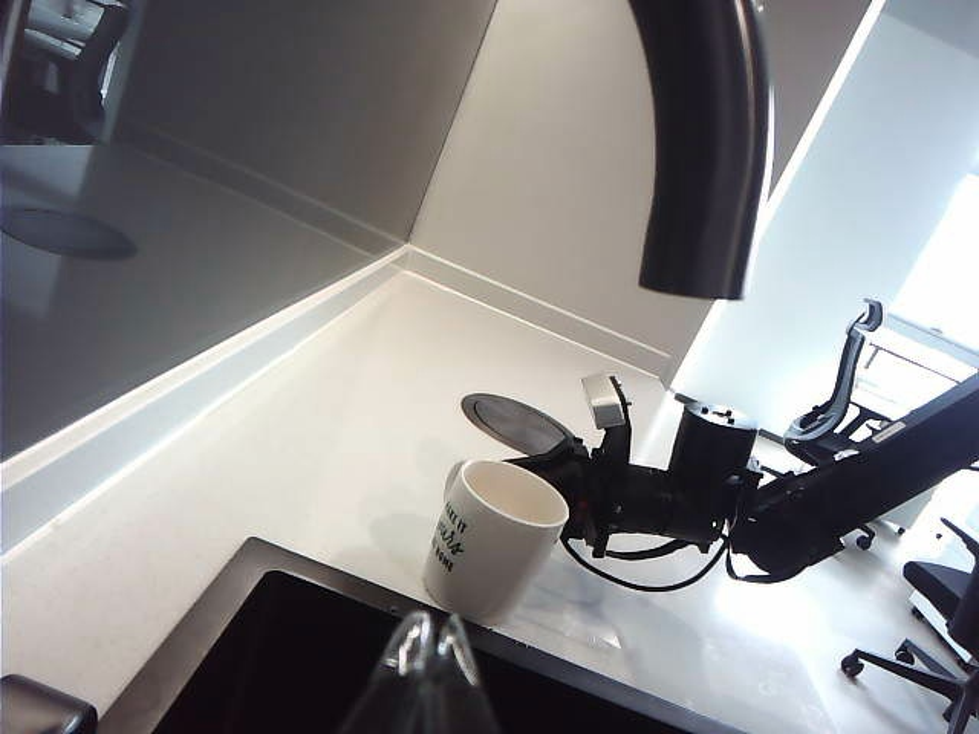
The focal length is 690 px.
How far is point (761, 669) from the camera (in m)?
0.585
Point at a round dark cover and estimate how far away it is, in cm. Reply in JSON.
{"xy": [513, 418], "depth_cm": 88.1}
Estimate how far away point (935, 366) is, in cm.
388.1
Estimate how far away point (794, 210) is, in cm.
354.1
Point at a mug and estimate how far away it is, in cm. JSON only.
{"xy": [493, 539], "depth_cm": 46.6}
